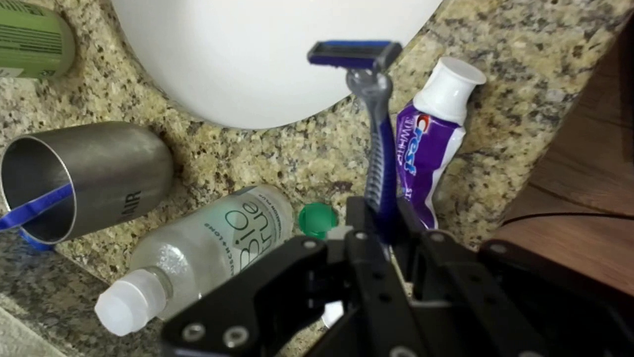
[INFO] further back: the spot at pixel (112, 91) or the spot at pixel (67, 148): the spot at pixel (112, 91)
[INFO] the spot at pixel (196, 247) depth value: 22.3 cm
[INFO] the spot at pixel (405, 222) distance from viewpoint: 14.8 cm
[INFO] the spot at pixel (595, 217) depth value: 106.0 cm
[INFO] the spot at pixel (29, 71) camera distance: 34.6 cm
